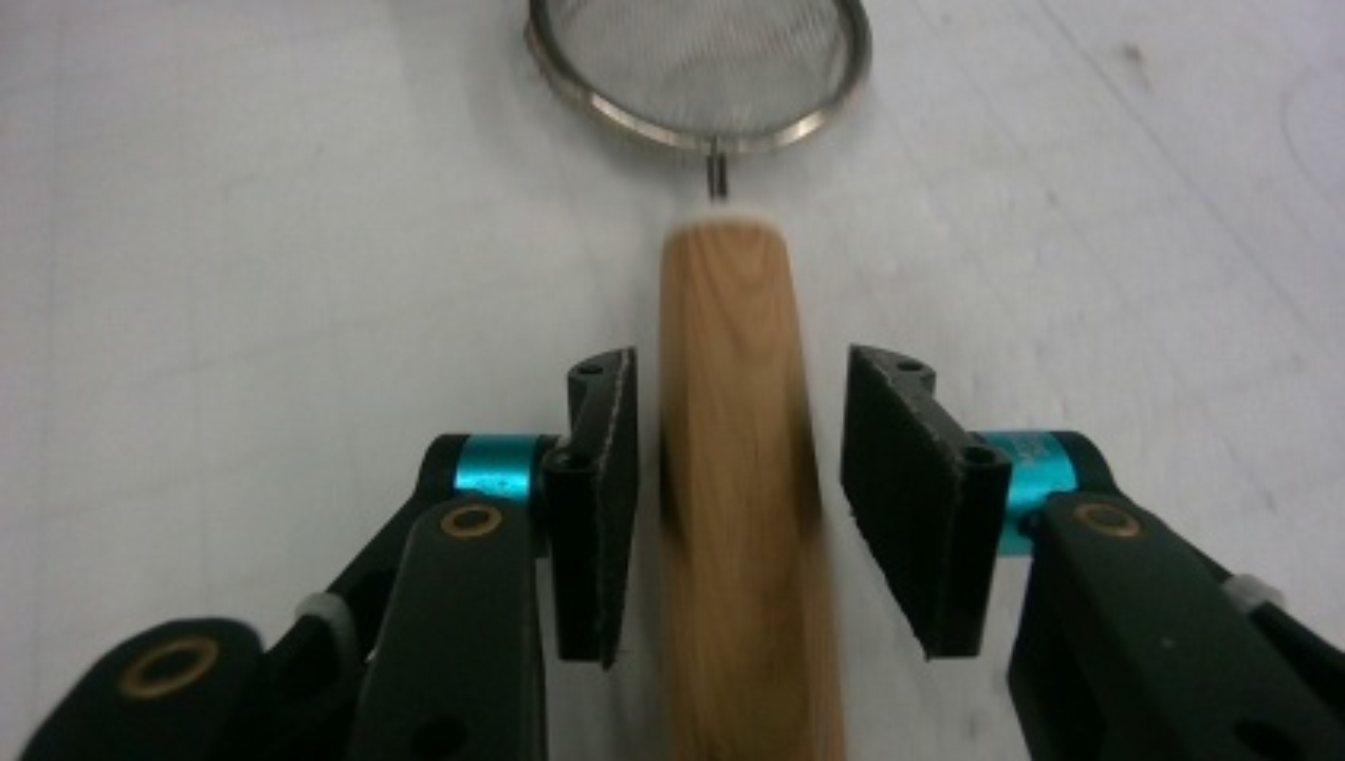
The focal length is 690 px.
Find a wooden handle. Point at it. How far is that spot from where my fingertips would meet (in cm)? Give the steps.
Where the fingertips would meet: pixel (725, 433), depth ≈ 11.2 cm
Wooden handle: pixel (750, 657), depth ≈ 7.6 cm
Ahead = object depth - fingertip depth = 7.6 - 11.2 = -3.6 cm
Right of the fingertips ≈ 0.0 cm
Down from the fingertips ≈ 2.2 cm
Total distance = √(ahead² + right² + down²) = √((-3.6)² + 0.0² + 2.2²) = 4.2 cm
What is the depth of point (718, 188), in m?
0.140
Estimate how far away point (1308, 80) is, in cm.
16.0
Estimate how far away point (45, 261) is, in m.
0.128
